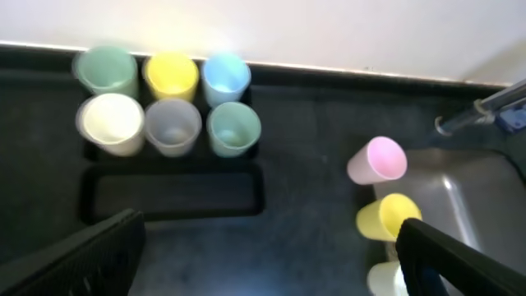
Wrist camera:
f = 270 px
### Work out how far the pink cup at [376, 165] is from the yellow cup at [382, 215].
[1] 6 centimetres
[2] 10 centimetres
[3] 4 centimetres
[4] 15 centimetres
[2] 10 centimetres

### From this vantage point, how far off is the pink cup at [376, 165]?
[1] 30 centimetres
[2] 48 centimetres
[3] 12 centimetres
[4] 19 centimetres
[2] 48 centimetres

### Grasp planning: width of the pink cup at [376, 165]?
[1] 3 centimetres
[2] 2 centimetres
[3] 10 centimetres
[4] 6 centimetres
[3] 10 centimetres

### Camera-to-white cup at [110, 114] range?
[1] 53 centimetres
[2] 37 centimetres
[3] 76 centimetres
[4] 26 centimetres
[2] 37 centimetres

